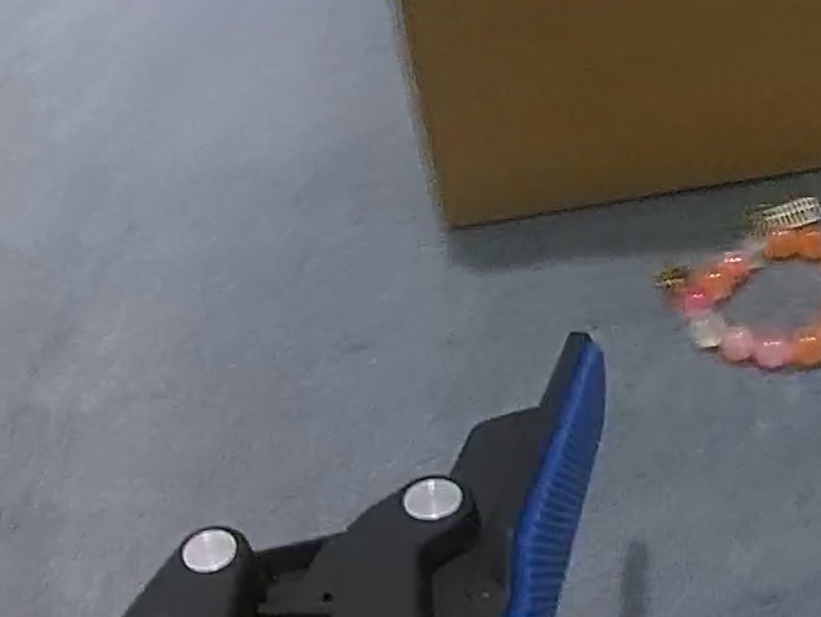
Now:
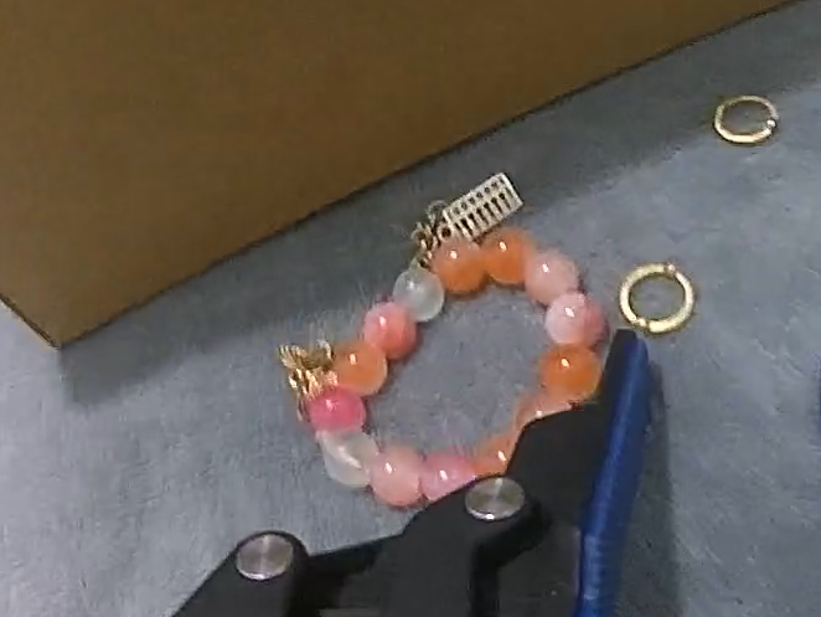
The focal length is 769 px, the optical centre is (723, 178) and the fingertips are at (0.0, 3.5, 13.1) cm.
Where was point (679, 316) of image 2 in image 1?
out of view
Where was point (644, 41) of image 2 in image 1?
out of view
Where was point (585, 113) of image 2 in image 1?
out of view
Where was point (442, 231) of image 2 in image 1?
[766, 221]
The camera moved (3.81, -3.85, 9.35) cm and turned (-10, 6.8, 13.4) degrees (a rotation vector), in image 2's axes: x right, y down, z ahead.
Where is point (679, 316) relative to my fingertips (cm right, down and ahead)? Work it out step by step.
Match in image 1: out of view, so can't triangulate
Depth ≈ 12.8 cm
Right of the camera = (x − centre x) × depth ÷ focal length = (679 − 723) × 12.8 ÷ 769 = -0.7 cm
Down from the camera = (y − centre y) × depth ÷ focal length = (316 − 178) × 12.8 ÷ 769 = 2.3 cm
From the fingertips = (right, down, depth) − fingertips = (-0.7, 2.3, 12.8) − (0.0, 3.5, 13.1) = (-0.7, -1.2, -0.3) cm
Would the fingertips close on that exact spot? maybe
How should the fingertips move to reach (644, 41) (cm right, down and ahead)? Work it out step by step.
Match in image 1: out of view, so can't triangulate
Depth ≈ 16.5 cm
Right of the camera = (x − centre x) × depth ÷ focal length = (644 − 723) × 16.5 ÷ 769 = -1.7 cm
Down from the camera = (y − centre y) × depth ÷ focal length = (41 − 178) × 16.5 ÷ 769 = -2.9 cm
From the fingertips = (right, down, depth) − fingertips = (-1.7, -2.9, 16.5) − (0.0, 3.5, 13.1) = (-1.7, -6.4, 3.4) cm
Would the fingertips close on that exact spot? no
